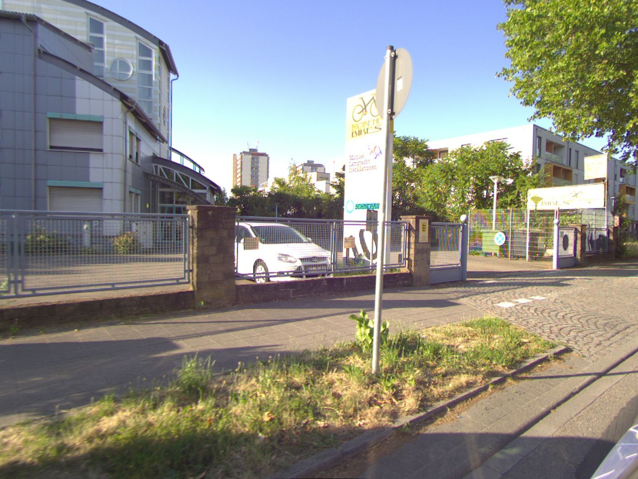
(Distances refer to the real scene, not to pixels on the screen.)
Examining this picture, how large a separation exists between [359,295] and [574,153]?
54.7 m

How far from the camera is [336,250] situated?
7.96 metres

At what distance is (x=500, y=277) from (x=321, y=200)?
110 ft

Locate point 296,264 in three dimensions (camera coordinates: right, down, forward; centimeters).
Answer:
(-48, 51, 834)

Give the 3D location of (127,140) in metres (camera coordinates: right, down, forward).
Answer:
(-10.18, -5.05, 21.11)

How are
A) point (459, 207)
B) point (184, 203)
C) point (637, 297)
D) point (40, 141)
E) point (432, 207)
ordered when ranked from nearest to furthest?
1. point (637, 297)
2. point (40, 141)
3. point (459, 207)
4. point (432, 207)
5. point (184, 203)

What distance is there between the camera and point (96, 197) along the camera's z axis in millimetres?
19788

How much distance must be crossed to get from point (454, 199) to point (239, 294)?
21793 mm

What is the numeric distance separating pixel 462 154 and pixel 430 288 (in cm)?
1886

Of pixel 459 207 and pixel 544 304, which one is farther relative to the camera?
pixel 459 207

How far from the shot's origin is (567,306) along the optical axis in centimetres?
730

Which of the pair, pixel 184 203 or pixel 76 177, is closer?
pixel 76 177

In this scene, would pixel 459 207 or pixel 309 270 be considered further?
pixel 459 207

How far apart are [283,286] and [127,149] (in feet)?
58.5

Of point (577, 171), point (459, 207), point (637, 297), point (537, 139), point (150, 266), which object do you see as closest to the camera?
point (150, 266)

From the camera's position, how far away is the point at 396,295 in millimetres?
7957

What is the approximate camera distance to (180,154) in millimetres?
71019

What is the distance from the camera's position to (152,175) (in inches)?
982

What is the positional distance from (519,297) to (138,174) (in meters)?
22.4

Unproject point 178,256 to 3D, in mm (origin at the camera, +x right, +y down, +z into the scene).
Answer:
(-2165, 259, 6122)

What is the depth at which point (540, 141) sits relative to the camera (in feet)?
146

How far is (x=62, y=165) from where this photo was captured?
19.2 m

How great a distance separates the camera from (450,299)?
7.68 metres
